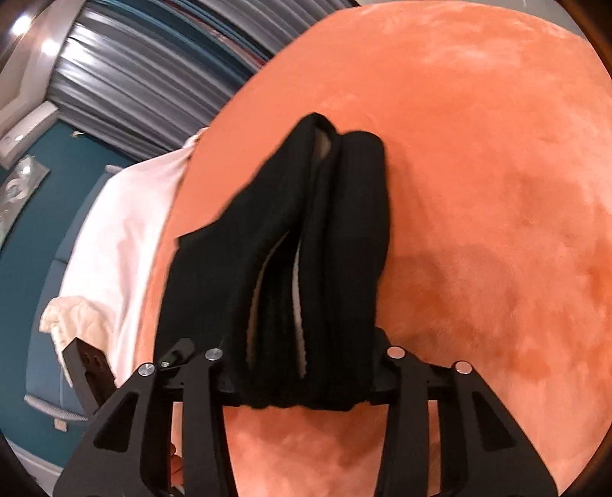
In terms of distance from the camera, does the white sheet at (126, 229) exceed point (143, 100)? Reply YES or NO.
NO.
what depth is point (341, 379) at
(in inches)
Around 2.9 in.
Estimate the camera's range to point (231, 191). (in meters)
Around 0.385 m.
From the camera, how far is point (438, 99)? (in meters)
Around 0.150 m.
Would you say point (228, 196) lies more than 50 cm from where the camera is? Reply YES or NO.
NO.
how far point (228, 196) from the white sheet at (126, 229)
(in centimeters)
Around 66.7 cm.
